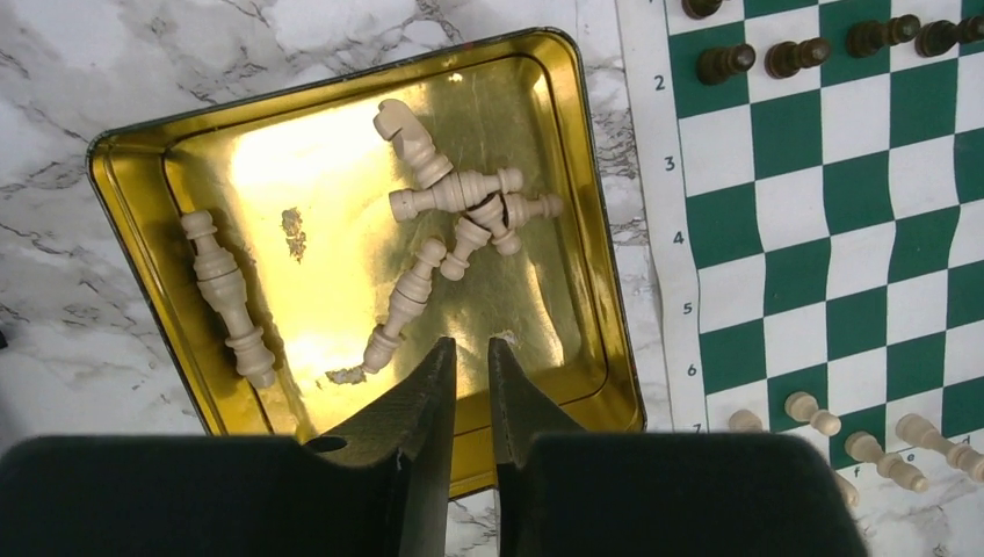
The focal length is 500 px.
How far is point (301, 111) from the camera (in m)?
0.211
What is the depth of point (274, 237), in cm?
22.2
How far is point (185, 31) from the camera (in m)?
0.201
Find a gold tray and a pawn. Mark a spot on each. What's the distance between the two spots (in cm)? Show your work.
Gold tray: at (277, 159), depth: about 21.4 cm
Pawn: at (725, 60), depth: about 21.1 cm
Gap in the image plane: about 19.5 cm
Depth gap = 21.4 - 21.1 = 0.3 cm
Distance = sqrt(gap in the image plane^2 + depth gap^2) = sqrt(19.5^2 + 0.3^2) = 19.5 cm
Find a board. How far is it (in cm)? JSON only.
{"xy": [811, 171], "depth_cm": 25.0}
